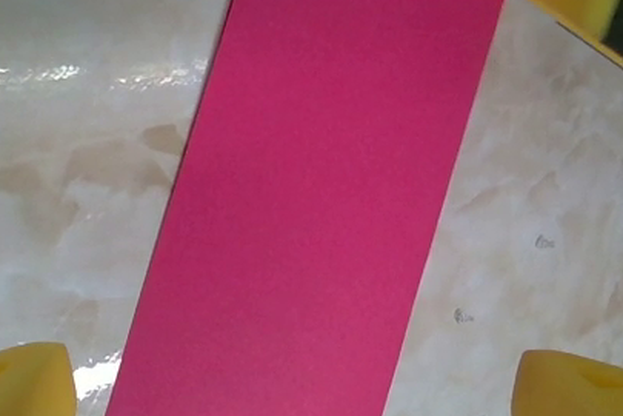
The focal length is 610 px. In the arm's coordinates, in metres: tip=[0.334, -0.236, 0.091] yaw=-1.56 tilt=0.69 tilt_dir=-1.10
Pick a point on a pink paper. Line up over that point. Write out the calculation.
Pink paper: pixel (266, 335)
Going straight down, the gripper lands at: (117, 247)
Error right in the picture ≈ 0.045 m
Error up in the picture ≈ -0.036 m
Picture right, in the arm's axes = (cos(yaw), sin(yaw)) = (cos(-1.56), sin(-1.56)) = (0.011, -1.000)
Picture up, in the arm's axes = (-sin(yaw), cos(yaw)) = (1.000, 0.011)
Move = error right × picture right + error up × picture up = 0.045 × (0.011, -1.000) + (-0.036) × (1.000, 0.011) = (-0.036, -0.045) m
New position = tip + move = (0.334, -0.236) + (-0.036, -0.045) = (0.298, -0.281) m
Distance to move = √((-0.036)² + (-0.045)²) = 0.058 m
Lined up already (within 0.02 m)? 0.058 ≥ 0.02, so no
